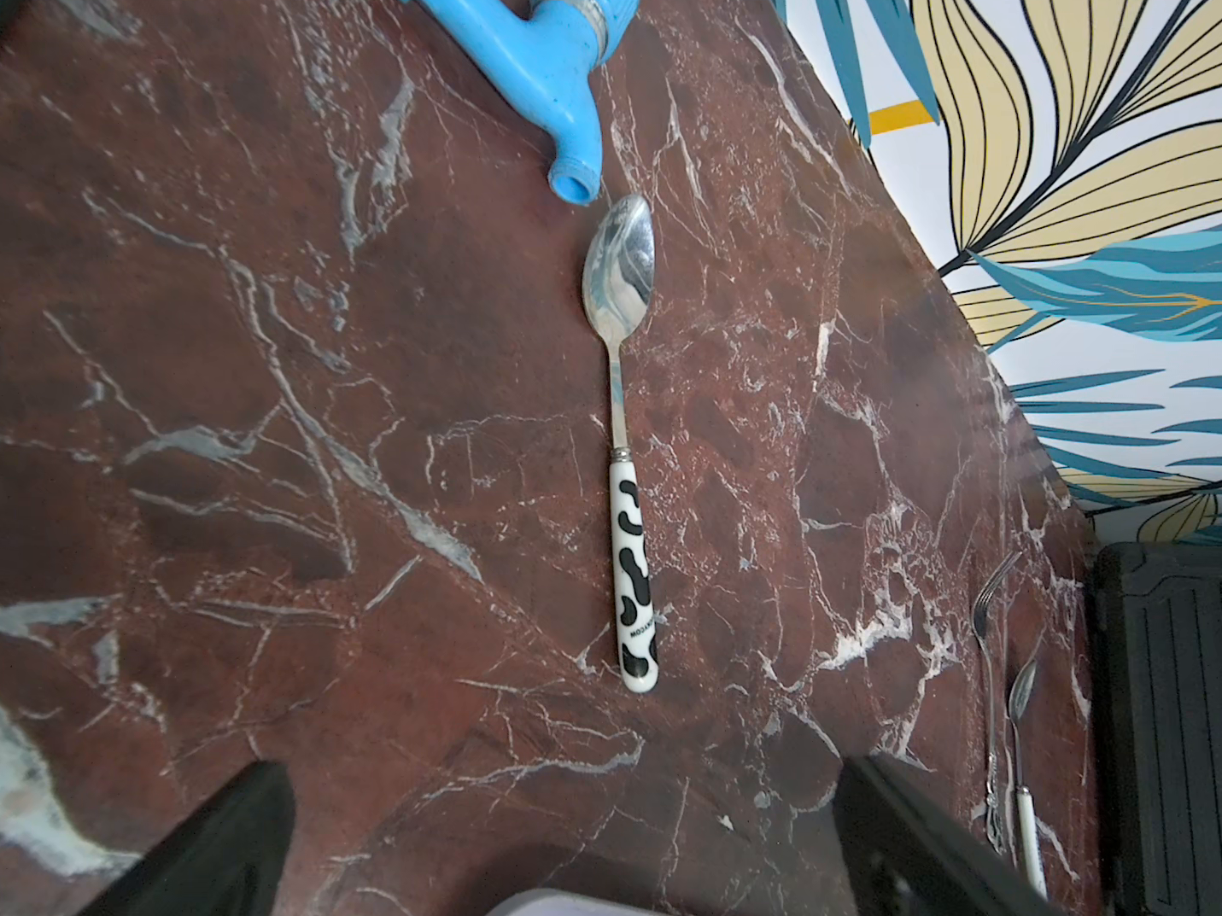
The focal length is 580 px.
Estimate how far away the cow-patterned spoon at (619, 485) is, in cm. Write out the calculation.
Physical size ≈ 17.1 cm
Endpoints: (618, 201), (621, 674)
Size in pixels = √((621 - 618)² + (674 - 201)²) = 473 px
Depth = focal length · physical size / size in pixels = 580 · 17.1 / 473 = 21.0 cm
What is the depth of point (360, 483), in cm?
17.4
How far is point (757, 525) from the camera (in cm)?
28.8
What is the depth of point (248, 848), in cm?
8.4
